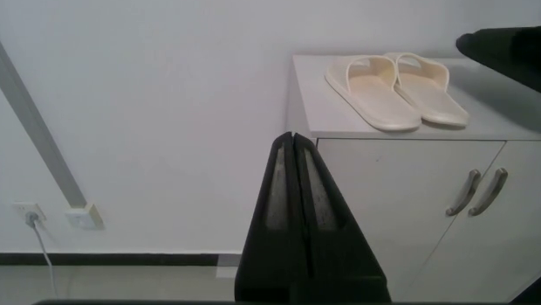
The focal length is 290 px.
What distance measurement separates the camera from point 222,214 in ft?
2.211

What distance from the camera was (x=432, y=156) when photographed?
303 mm

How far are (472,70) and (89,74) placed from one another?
0.618 meters

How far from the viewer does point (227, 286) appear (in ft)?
2.474

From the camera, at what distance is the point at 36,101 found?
488 millimetres

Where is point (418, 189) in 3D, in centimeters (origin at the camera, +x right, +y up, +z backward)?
(17.3, -4.3, -33.1)

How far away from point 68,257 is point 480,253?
922 mm

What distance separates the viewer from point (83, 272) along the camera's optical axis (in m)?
0.755

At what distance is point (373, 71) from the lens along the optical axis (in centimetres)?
34.9

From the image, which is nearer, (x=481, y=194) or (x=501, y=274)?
(x=481, y=194)

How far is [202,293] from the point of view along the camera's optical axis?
73.7cm

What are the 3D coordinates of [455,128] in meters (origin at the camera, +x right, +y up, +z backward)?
(0.192, 0.024, -0.293)

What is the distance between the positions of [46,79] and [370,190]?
1.751ft

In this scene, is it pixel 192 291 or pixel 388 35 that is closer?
pixel 388 35

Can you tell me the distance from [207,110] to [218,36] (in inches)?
5.19

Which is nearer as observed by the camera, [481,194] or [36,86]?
[481,194]

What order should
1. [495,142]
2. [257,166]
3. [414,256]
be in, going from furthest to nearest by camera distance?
[257,166], [414,256], [495,142]

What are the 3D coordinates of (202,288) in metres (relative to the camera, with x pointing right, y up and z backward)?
(-0.182, -0.361, -0.743)

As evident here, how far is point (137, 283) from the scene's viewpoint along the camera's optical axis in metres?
0.743

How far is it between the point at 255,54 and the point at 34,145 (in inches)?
17.45

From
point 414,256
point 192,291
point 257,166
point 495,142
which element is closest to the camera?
point 495,142

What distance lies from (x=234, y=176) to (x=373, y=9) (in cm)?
39.5

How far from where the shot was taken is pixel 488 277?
47.3 cm
